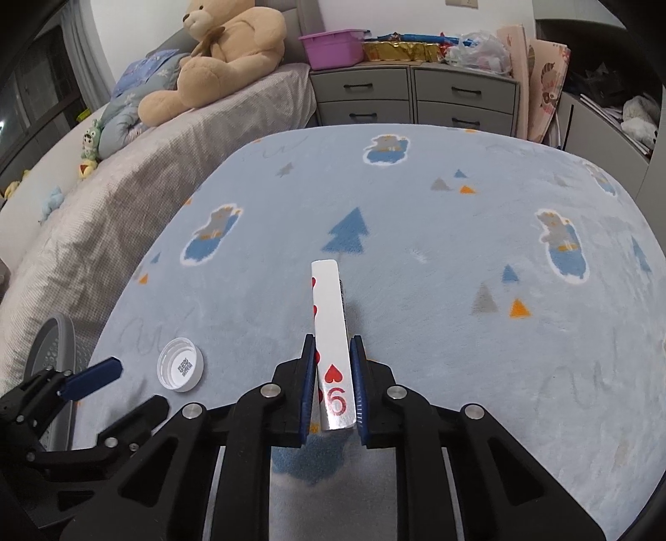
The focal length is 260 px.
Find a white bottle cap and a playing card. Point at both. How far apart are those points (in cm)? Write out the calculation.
White bottle cap: pixel (181, 359), depth ~ 16.3 cm
Playing card: pixel (336, 403), depth ~ 9.0 cm
Difference across the image ~ 11.8 cm
Depth difference = 16.3 - 9.0 = 7.3 cm
Distance = sqrt(difference across the image**2 + depth difference**2) = sqrt(11.8**2 + 7.3**2) = 13.9 cm
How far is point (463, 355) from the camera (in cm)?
13.2
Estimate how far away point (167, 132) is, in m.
0.515
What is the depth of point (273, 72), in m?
0.825
